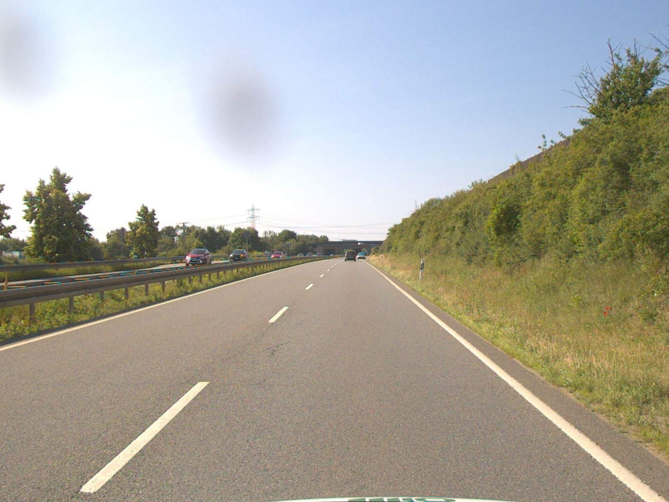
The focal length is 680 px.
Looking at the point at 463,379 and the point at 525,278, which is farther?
the point at 525,278

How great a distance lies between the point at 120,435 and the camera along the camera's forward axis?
221 inches

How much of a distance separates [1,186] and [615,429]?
134ft

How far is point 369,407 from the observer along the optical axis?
6540 millimetres

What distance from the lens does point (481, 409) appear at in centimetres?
639

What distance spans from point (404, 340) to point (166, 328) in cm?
488

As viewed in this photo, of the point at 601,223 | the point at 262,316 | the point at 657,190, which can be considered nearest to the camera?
the point at 262,316

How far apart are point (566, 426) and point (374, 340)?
18.6 ft

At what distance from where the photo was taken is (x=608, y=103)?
82.4 ft

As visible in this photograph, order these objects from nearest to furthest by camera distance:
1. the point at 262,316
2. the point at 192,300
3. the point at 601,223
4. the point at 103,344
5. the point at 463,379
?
the point at 463,379
the point at 103,344
the point at 262,316
the point at 601,223
the point at 192,300

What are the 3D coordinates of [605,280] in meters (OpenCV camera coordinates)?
(6.55, 0.69, 16.06)

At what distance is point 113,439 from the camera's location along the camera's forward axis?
556 cm

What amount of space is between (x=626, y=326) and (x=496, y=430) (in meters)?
7.98

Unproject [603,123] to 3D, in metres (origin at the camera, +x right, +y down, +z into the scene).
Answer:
(8.89, -4.01, 21.92)

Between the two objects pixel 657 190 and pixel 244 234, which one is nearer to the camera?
pixel 657 190

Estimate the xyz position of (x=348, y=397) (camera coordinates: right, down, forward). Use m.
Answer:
(0.15, 1.44, 7.00)

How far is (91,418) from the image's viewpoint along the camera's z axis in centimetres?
625

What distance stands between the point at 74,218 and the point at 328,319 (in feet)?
141

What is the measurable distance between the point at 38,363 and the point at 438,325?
296 inches

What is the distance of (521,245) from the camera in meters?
26.0

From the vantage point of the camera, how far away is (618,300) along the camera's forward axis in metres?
14.4

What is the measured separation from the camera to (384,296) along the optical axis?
2195cm
